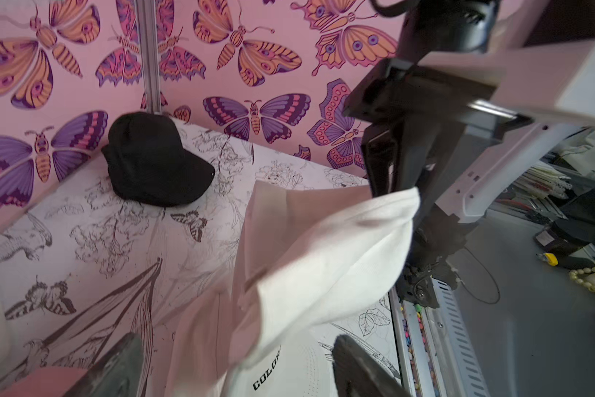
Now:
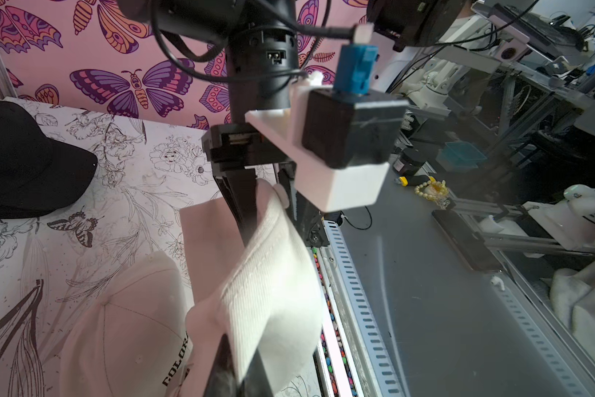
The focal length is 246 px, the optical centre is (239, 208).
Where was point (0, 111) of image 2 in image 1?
[161, 122]
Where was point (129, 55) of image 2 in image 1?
[254, 87]
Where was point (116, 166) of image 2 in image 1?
[227, 179]
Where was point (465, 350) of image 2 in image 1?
out of view
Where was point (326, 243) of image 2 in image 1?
[435, 305]
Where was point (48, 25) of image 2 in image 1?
[199, 61]
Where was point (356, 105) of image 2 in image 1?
moved
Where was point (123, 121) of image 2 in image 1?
[236, 142]
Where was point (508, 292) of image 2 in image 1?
out of view
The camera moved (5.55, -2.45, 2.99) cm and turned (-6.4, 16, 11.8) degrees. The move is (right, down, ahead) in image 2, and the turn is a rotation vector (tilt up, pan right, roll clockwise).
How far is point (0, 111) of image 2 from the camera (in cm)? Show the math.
Same point in image 1: (161, 122)
Lens distortion: small, but non-square pixels can throw off triangulation
Estimated depth ≈ 39.6 cm
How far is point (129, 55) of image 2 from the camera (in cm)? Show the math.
Same point in image 1: (254, 87)
Lens distortion: small, but non-square pixels can throw off triangulation
Estimated depth ≈ 61.5 cm
